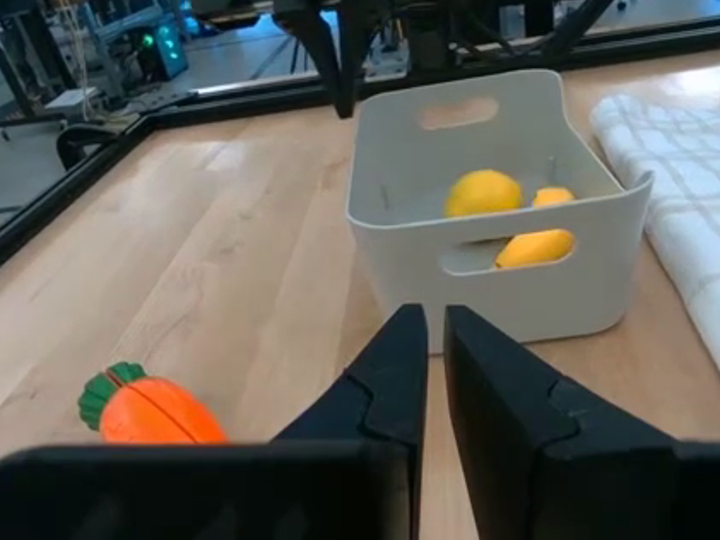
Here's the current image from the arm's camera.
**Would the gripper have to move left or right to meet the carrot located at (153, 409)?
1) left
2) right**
1)

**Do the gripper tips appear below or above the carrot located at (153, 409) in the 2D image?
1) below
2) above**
2)

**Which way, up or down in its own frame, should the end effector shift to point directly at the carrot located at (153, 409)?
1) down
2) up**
1)

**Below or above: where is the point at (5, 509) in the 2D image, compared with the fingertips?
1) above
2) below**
2)

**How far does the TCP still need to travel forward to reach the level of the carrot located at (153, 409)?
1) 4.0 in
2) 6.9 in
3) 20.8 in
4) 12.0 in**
1)

